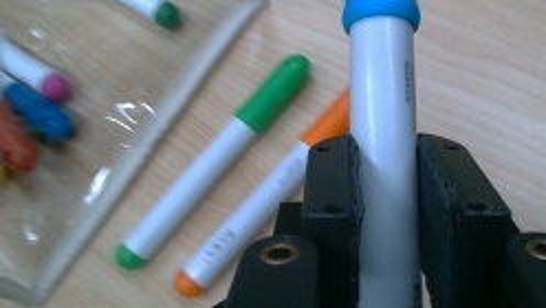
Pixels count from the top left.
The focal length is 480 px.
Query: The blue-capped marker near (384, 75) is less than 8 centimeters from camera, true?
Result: No
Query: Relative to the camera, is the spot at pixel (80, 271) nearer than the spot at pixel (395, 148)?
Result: No
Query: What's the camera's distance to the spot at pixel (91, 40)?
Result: About 30.7 centimeters
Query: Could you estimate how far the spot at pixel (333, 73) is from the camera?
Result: About 25.5 centimeters
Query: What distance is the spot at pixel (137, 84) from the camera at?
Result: About 28.5 centimeters
